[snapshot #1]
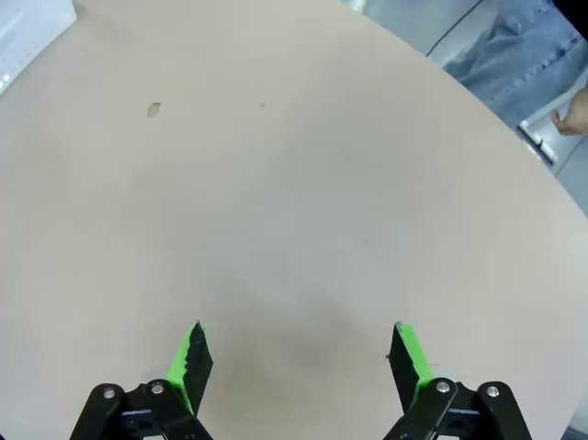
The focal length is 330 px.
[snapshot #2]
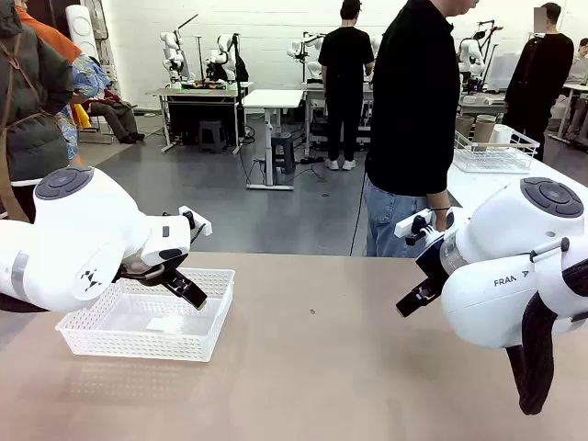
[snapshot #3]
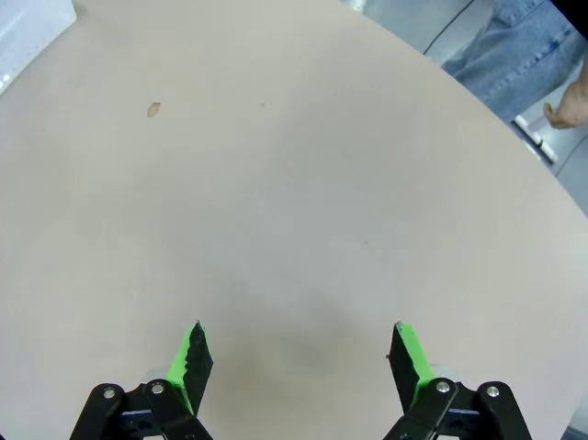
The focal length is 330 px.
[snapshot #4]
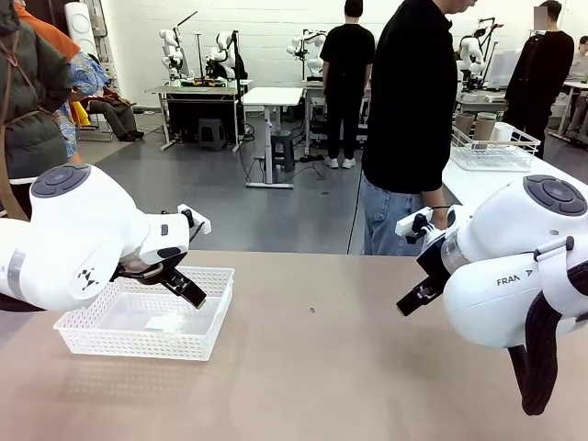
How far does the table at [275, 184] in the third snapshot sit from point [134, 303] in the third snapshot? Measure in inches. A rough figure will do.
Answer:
Around 6 inches.
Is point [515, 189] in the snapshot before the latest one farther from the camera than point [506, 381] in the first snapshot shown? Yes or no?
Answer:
Yes.
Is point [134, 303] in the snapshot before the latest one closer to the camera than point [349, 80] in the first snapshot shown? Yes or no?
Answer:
Yes.
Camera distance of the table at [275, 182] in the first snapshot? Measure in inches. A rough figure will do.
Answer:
Around 11 inches.
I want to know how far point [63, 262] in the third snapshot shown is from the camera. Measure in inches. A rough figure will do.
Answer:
Around 9 inches.
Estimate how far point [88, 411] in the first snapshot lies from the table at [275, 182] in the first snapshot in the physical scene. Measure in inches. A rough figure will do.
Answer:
Around 9 inches.
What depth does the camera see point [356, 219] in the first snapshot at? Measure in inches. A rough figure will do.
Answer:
Around 11 inches.
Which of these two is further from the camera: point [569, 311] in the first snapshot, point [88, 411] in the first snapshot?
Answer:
Point [569, 311] in the first snapshot.
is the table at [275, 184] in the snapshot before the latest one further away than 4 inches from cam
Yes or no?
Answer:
Yes.
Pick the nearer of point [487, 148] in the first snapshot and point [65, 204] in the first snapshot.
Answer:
Point [65, 204] in the first snapshot.
